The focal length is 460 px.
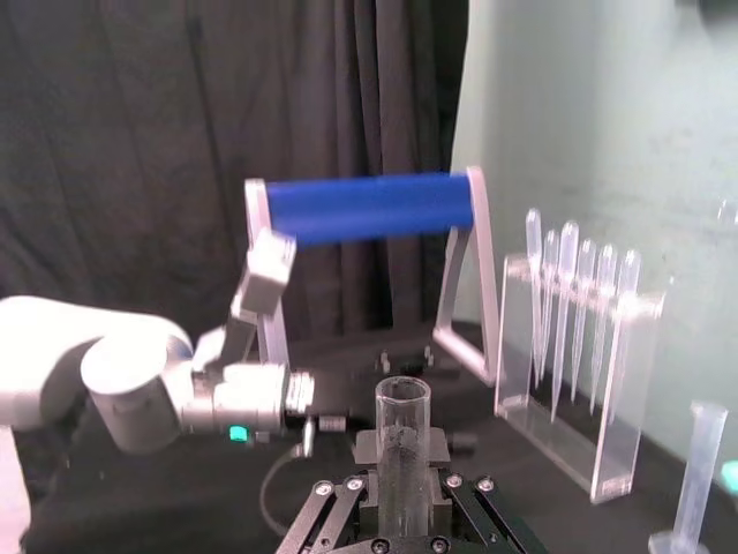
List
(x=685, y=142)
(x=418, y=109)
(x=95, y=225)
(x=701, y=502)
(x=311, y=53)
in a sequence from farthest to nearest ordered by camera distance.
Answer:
(x=95, y=225) > (x=311, y=53) > (x=418, y=109) > (x=685, y=142) > (x=701, y=502)

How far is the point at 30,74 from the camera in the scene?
1.150 m

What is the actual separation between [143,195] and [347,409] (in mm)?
1118

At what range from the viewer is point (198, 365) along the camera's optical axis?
36.6cm

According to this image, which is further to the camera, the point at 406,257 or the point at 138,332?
the point at 406,257

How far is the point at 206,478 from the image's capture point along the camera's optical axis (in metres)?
0.469

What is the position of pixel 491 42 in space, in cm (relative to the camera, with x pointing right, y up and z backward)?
(30.5, 62.5, -116.3)

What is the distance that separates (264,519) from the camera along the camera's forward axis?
41.3 centimetres

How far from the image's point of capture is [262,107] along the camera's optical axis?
1.152 metres

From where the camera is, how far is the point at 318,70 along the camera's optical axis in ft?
3.403

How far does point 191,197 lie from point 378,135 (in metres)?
0.580

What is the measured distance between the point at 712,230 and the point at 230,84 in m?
1.077

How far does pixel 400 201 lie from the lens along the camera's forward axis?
1.852ft

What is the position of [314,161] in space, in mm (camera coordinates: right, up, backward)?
(-144, 299, -1102)

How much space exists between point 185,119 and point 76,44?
0.310m

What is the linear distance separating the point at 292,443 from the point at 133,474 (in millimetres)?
169

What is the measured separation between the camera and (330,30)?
0.992 meters

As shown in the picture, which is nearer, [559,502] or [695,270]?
[559,502]

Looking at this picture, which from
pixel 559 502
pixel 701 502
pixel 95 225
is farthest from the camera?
pixel 95 225

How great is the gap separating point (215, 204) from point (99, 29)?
0.496 m

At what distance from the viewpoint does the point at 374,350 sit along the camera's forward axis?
0.739 metres

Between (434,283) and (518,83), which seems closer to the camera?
(434,283)

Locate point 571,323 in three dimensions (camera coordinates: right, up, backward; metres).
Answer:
(0.206, -0.041, -0.471)
